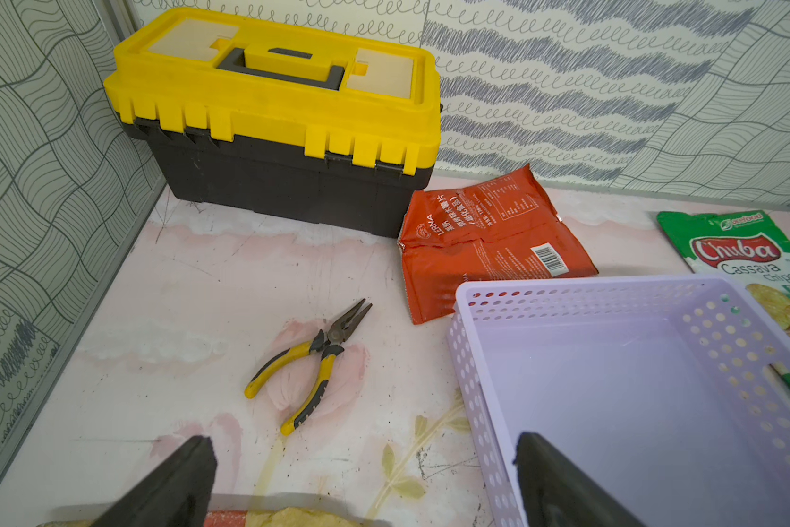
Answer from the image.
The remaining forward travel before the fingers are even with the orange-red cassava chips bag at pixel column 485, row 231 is 38 cm.
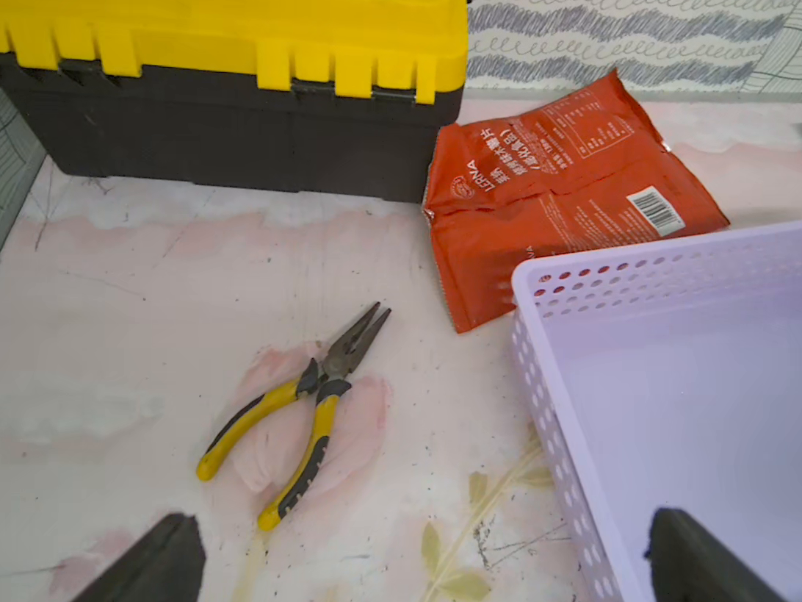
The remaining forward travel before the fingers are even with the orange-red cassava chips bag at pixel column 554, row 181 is 38 cm.
